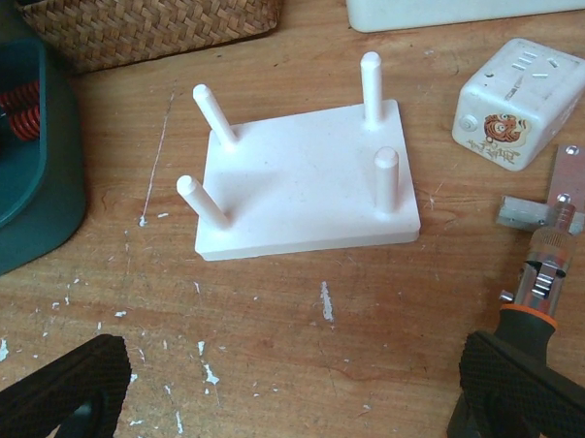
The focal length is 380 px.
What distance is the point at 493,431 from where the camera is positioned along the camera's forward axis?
80 millimetres

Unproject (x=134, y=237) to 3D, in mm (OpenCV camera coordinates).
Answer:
(-131, 16, 311)

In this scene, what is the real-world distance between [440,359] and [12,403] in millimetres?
213

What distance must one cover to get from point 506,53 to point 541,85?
3.4 cm

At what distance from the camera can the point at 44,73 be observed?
341 mm

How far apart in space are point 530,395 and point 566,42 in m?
0.352

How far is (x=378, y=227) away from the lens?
0.252 metres

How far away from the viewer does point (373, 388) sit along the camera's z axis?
0.721 feet

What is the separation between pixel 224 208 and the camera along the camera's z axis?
0.941 ft

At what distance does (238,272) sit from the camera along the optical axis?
0.275 meters

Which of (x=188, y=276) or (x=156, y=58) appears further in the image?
(x=156, y=58)

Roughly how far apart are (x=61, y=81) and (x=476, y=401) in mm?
440

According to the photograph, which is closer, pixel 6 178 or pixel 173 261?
pixel 173 261

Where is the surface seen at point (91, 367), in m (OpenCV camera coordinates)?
(-0.043, 0.032, 0.080)

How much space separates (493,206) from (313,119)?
0.150 metres

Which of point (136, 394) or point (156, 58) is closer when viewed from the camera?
point (136, 394)

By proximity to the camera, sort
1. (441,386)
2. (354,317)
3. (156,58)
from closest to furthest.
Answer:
(441,386)
(354,317)
(156,58)

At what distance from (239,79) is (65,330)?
0.272 m

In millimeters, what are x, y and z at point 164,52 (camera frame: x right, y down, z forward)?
(-139, -181, 407)

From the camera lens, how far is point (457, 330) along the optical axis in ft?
0.737

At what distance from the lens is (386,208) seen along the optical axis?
248mm

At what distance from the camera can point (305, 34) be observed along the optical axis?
0.389 m

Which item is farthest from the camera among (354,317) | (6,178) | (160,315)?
(6,178)
